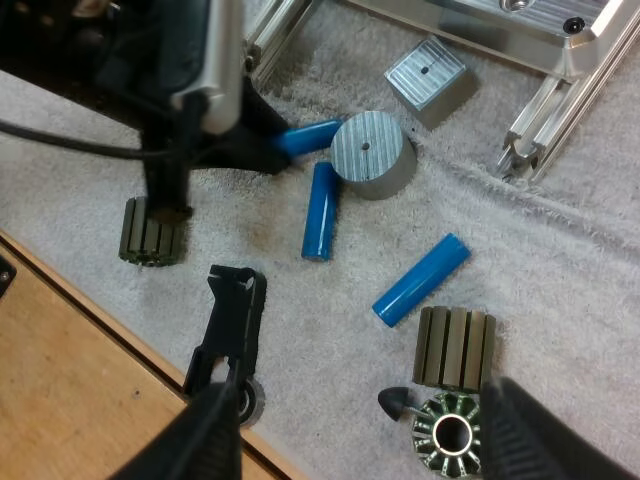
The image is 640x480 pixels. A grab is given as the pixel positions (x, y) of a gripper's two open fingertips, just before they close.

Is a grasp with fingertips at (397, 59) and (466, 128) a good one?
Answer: Yes

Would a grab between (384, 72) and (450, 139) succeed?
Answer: Yes

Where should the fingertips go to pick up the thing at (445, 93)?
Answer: [[392, 56], [474, 130]]

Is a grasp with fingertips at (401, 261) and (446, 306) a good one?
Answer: Yes

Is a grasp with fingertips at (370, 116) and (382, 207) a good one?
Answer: Yes

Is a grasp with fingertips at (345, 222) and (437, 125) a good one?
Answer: No

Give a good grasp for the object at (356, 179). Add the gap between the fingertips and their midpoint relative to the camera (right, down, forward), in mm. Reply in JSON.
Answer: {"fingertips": [[325, 164], [434, 158]], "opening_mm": 75, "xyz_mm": [33, -58, 397]}

